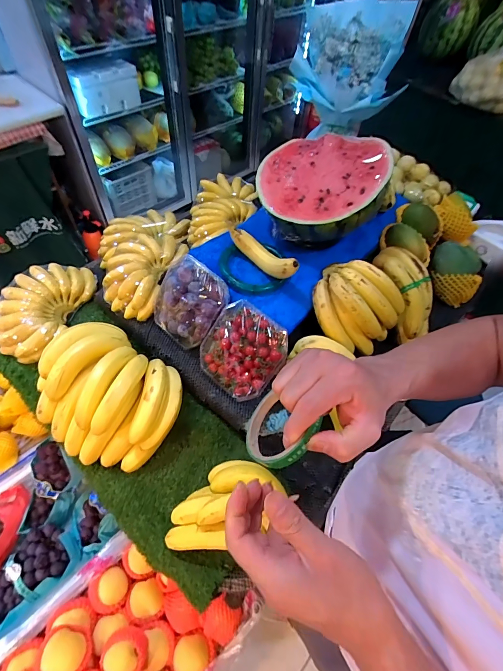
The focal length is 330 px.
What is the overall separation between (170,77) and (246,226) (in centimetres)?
166.0

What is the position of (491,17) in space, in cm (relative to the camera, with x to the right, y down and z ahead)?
(93.7, -124.3, 129.8)

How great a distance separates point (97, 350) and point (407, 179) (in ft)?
3.131

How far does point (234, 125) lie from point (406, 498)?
262.4cm

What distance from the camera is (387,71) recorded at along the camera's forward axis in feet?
3.119

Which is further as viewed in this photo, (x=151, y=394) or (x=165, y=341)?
(x=165, y=341)

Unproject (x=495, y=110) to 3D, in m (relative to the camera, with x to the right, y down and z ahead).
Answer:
(0.963, -0.888, 1.315)

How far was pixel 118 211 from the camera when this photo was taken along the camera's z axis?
6.529 ft

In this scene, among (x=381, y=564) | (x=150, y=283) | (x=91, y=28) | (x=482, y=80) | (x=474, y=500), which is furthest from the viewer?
(x=91, y=28)

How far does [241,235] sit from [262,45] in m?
1.872

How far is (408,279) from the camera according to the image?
2.323 feet

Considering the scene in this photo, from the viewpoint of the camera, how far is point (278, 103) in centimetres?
244.4

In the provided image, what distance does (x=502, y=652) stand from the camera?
0.686 ft

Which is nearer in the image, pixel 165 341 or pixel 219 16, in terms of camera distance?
pixel 165 341

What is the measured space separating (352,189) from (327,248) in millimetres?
136

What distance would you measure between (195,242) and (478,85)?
136.7 cm

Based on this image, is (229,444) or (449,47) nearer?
(229,444)

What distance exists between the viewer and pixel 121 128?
6.033 feet

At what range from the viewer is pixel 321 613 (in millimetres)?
225

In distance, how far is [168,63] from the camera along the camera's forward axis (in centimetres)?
181.2

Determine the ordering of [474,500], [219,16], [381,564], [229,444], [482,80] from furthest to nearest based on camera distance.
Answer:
[219,16]
[482,80]
[229,444]
[381,564]
[474,500]

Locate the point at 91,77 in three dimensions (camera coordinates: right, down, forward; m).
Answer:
(-0.765, -1.237, 1.594)

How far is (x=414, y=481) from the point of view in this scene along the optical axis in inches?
13.04
